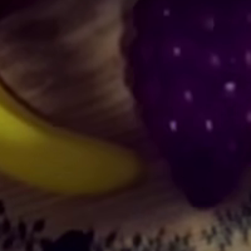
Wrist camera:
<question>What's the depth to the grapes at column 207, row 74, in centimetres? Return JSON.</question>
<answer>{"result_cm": 20.1}</answer>
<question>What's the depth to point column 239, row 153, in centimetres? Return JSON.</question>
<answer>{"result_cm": 21.7}</answer>
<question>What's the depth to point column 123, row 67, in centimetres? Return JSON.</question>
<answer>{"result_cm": 25.4}</answer>
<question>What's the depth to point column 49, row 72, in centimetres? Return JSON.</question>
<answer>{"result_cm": 25.7}</answer>
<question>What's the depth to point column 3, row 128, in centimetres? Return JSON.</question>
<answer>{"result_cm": 23.4}</answer>
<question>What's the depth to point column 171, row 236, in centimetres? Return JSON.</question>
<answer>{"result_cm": 26.2}</answer>
